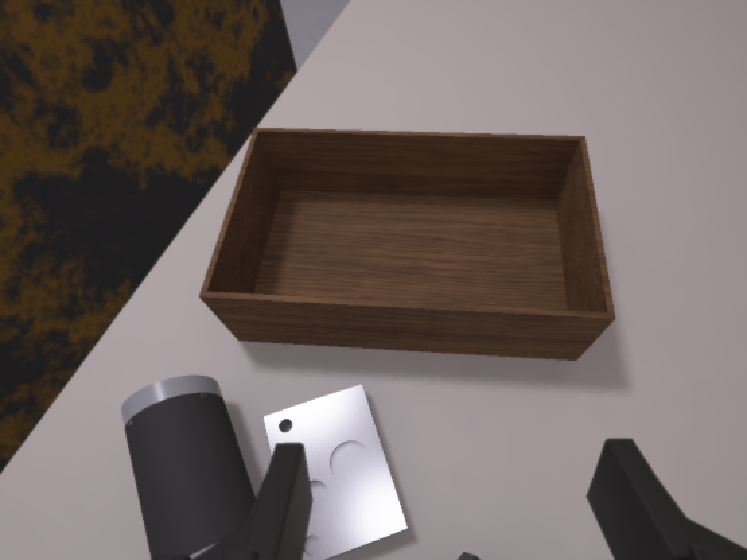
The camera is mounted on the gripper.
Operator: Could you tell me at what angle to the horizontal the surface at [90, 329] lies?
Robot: 90°
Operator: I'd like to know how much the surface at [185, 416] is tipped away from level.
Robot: 29°
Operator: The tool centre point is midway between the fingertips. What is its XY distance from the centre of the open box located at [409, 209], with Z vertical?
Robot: 9 inches
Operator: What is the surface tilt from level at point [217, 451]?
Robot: 53°
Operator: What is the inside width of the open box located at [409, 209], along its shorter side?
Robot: 7 inches
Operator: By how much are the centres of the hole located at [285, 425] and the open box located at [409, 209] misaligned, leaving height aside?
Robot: 7 inches
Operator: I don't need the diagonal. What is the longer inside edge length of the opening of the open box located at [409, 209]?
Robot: 11 inches
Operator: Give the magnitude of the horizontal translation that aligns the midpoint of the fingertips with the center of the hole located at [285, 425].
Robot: 5 inches
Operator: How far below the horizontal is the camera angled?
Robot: 57°
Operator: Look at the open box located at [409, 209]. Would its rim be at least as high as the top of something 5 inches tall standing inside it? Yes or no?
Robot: no
